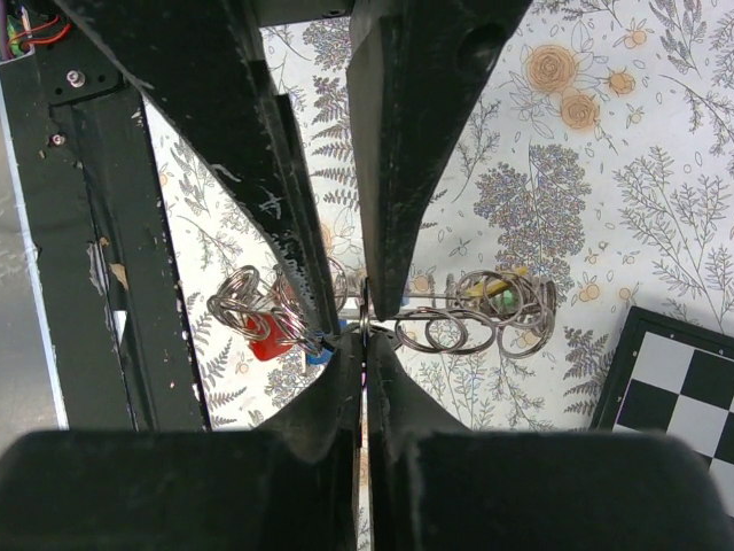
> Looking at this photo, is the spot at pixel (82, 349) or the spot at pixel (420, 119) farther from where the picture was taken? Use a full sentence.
In this photo, of the spot at pixel (82, 349) and the spot at pixel (420, 119), the more distant one is the spot at pixel (82, 349).
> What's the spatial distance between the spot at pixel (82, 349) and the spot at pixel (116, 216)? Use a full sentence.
Measured in 3D, the distance from the spot at pixel (82, 349) to the spot at pixel (116, 216) is 118 millimeters.
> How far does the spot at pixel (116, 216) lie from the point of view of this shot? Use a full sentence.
The estimated depth of the spot at pixel (116, 216) from the camera is 425 millimeters.
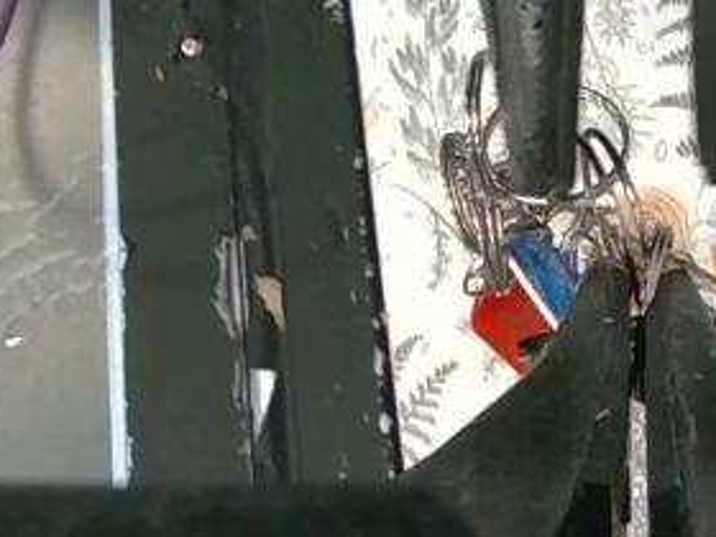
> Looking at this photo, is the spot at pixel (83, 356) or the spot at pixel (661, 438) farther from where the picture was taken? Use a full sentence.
In this photo, of the spot at pixel (83, 356) and the spot at pixel (661, 438), the more distant one is the spot at pixel (83, 356).
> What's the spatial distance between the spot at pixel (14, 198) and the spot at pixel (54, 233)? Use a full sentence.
Measured in 3D, the distance from the spot at pixel (14, 198) to the spot at pixel (54, 233) is 33 millimeters.
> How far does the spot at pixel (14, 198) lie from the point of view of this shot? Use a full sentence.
The estimated depth of the spot at pixel (14, 198) from the camera is 581 millimeters.
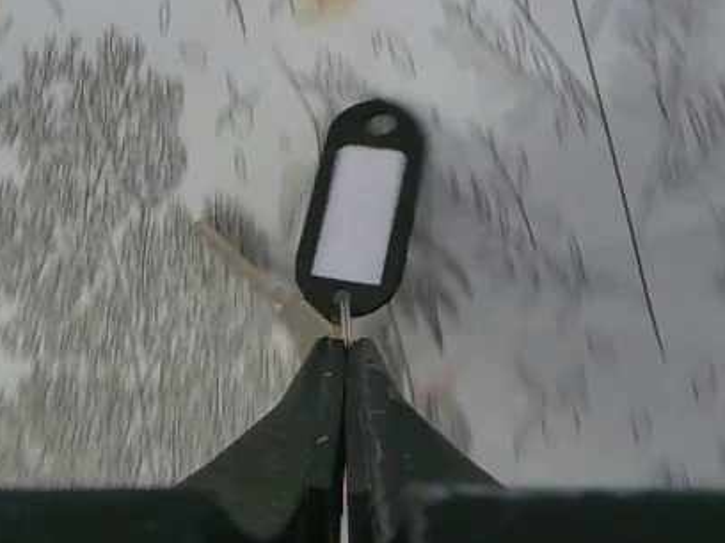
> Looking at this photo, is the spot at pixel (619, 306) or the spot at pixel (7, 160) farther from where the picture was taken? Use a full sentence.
In this photo, of the spot at pixel (619, 306) and the spot at pixel (7, 160), the more distant one is the spot at pixel (7, 160).
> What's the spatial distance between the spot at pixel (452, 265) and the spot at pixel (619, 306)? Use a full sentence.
Measured in 3D, the distance from the spot at pixel (452, 265) to the spot at pixel (619, 306) is 35 millimeters.
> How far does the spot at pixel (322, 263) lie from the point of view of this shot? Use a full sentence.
The estimated depth of the spot at pixel (322, 263) from the camera is 160 millimeters.
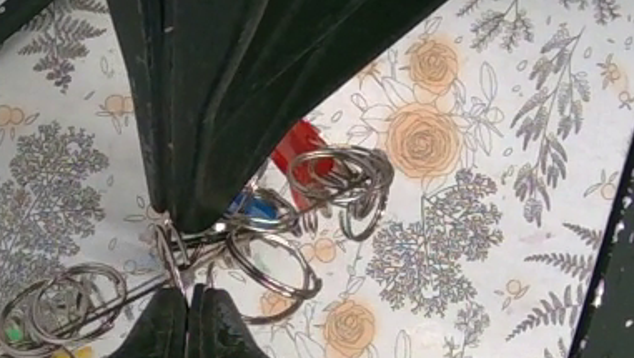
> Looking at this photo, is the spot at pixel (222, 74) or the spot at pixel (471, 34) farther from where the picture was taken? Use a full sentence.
In this photo, of the spot at pixel (222, 74) and the spot at pixel (471, 34), the more distant one is the spot at pixel (471, 34).
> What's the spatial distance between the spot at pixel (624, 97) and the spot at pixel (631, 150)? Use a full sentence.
Measured in 3D, the distance from the spot at pixel (624, 97) to the spot at pixel (631, 150) is 29 millimeters.
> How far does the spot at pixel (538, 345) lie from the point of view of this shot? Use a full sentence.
The estimated depth of the spot at pixel (538, 345) from the camera is 395 millimeters.
